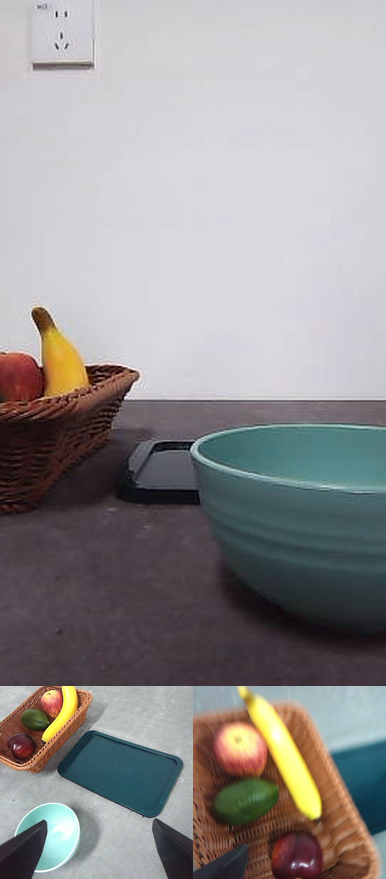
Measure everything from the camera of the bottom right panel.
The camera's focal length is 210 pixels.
Operator: Need the vertical delta between the gripper's pointing axis and the plum at pixel (297,856) in gripper coordinates. Roughly is fine. Tell me briefly.
Robot: Target offset 8 centimeters down.
Operator: Relative to the fingertips, is the green fruit at pixel (245,801) or the banana at pixel (285,756) nearer? Answer in a sentence.
Robot: I'd say the green fruit.
Operator: In the approach direction, what's the distance between the fingertips and the red-yellow apple at pixel (241,749)? Roughly is fine. Tell me briefly.
Robot: Estimated 17 centimeters.
Operator: Along the approach direction, how far must the gripper still advance to reach the plum at pixel (297,856)? Roughly is fine. Tell me briefly.
Robot: Around 10 centimeters to go.
Operator: Looking at the image, does the red-yellow apple at pixel (241,749) sit to the right of the end effector? Return a boolean.
Robot: false
Operator: Check the wrist cam and decide if the hand goes up or down to aim at the red-yellow apple at pixel (241,749). Tell me briefly.
Robot: Up, in the image.
